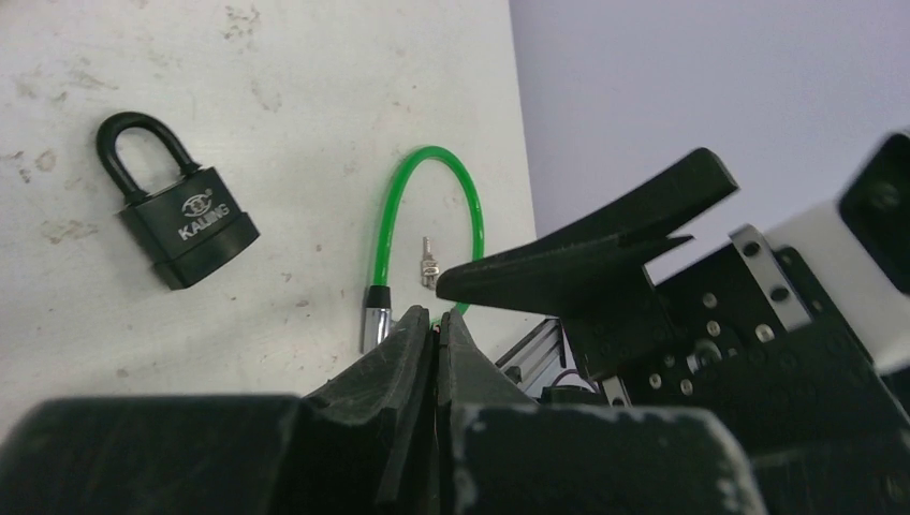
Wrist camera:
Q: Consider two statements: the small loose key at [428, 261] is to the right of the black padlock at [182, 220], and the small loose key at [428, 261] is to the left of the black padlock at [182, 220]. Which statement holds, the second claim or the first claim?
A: The first claim
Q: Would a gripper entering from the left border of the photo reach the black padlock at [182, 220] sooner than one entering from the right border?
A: Yes
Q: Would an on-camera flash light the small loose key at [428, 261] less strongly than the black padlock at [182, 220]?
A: Yes
